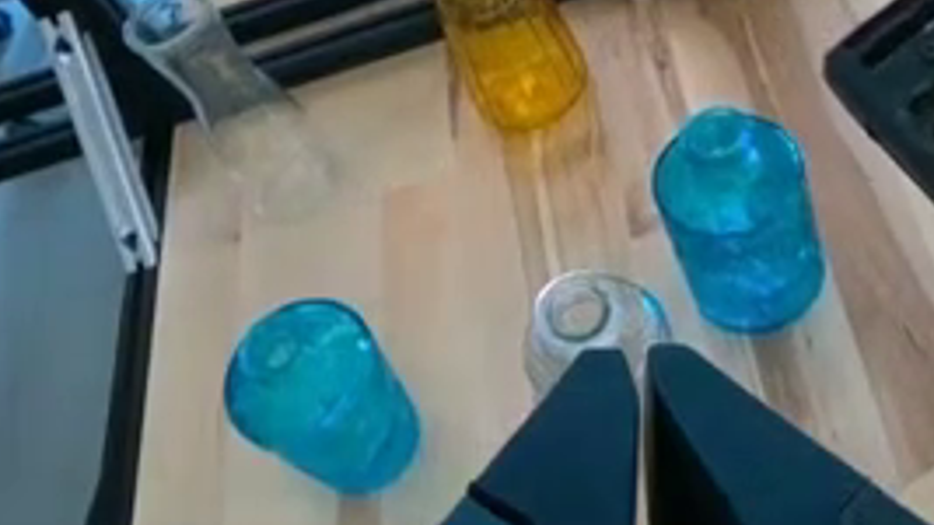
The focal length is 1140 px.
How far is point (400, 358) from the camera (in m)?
0.570
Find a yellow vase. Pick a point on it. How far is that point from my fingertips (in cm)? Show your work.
Where the fingertips would meet: at (636, 392), depth ≈ 10.9 cm
Yellow vase: at (515, 54), depth ≈ 59.5 cm
Forward = object depth - fingertip depth = 59.5 - 10.9 = 48.6 cm
Right of the fingertips ≈ -1.6 cm
Down from the fingertips ≈ -9.4 cm
Straight-line distance = √(forward² + right² + down²) = √(48.6² + (-1.6)² + (-9.4)²) = 49.5 cm
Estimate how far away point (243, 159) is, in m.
0.630
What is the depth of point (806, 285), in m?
0.502
